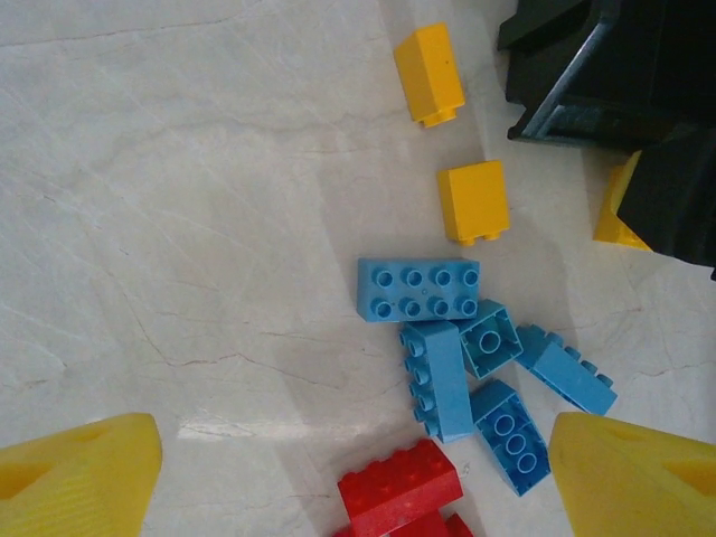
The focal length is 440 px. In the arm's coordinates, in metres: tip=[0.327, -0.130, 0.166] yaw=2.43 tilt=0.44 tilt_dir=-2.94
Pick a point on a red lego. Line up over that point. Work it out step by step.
Red lego: at (398, 489)
Where the gripper would land: (277, 306)
Offset right in the image: about 0.059 m
Offset up in the image: about -0.100 m
Image right, in the arm's axes = (cos(yaw), sin(yaw)) = (cos(2.43), sin(2.43)) = (-0.757, 0.653)
Image up, in the arm's axes = (-sin(yaw), cos(yaw)) = (-0.653, -0.757)
Move = offset right * image right + offset up * image up = 0.059 * (-0.757, 0.653) + (-0.100) * (-0.653, -0.757) = (0.021, 0.114) m
Target = tip + move = (0.327, -0.130) + (0.021, 0.114) = (0.348, -0.016) m
Length of the move = sqrt(0.021^2 + 0.114^2) = 0.116 m
Lined up to begin with (within 0.02 m)? 0.116 >= 0.02, so no
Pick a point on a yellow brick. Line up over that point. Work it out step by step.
Yellow brick: at (426, 64)
Where the gripper would land: (277, 306)
Offset right in the image: about 0.068 m
Offset up in the image: about 0.117 m
Image right, in the arm's axes = (cos(yaw), sin(yaw)) = (cos(2.43), sin(2.43)) = (-0.757, 0.653)
Image up, in the arm's axes = (-sin(yaw), cos(yaw)) = (-0.653, -0.757)
Move = offset right * image right + offset up * image up = 0.068 * (-0.757, 0.653) + 0.117 * (-0.653, -0.757) = (-0.128, -0.044) m
Target = tip + move = (0.327, -0.130) + (-0.128, -0.044) = (0.199, -0.174) m
Length of the move = sqrt((-0.128)^2 + (-0.044)^2) = 0.135 m
Lined up to begin with (within 0.02 m)? 0.135 >= 0.02, so no
